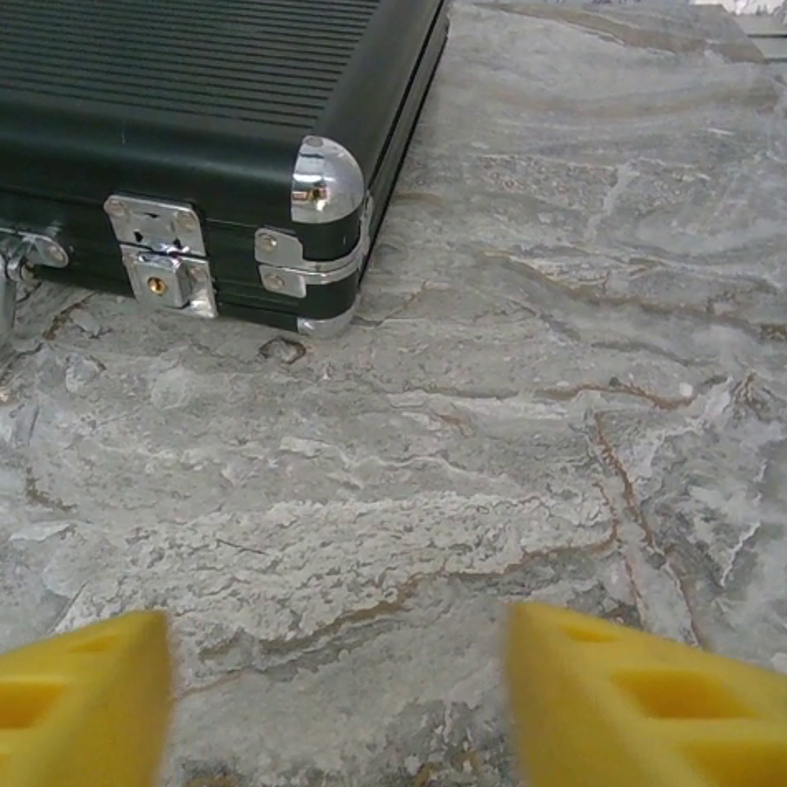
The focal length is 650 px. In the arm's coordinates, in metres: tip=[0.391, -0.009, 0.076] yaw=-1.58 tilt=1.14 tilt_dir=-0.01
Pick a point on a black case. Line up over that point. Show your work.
Black case: pixel (100, 80)
Where the gripper would land: (339, 734)
Error right in the image ≈ -0.064 m
Error up in the image ≈ 0.150 m
Image right, in the arm's axes = (cos(yaw), sin(yaw)) = (cos(-1.58), sin(-1.58)) = (-0.009, -1.000)
Image up, in the arm's axes = (-sin(yaw), cos(yaw)) = (1.000, -0.009)
Move = error right × image right + error up × image up = -0.064 × (-0.009, -1.000) + 0.150 × (1.000, -0.009) = (0.151, 0.063) m
Target = tip + move = (0.391, -0.009) + (0.151, 0.063) = (0.542, 0.054) m
Distance to move = √(0.151² + 0.063²) = 0.164 m
Lined up before moving (within 0.02 m)? 0.164 ≥ 0.02, so no
